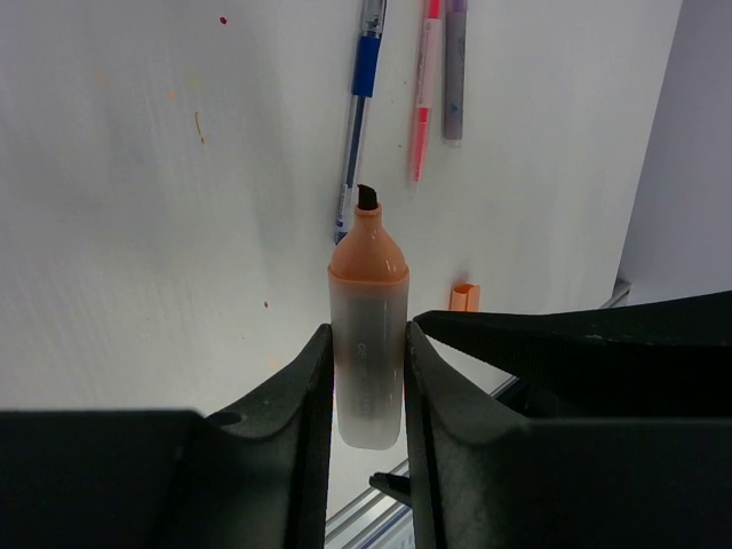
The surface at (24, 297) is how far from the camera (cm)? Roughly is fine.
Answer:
17 centimeters
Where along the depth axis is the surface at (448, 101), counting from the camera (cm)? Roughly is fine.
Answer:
29 centimeters
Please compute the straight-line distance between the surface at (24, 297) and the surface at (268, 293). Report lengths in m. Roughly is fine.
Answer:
0.11 meters
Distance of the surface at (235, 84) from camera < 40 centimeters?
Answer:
Yes
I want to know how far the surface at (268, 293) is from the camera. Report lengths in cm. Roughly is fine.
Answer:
25 centimeters
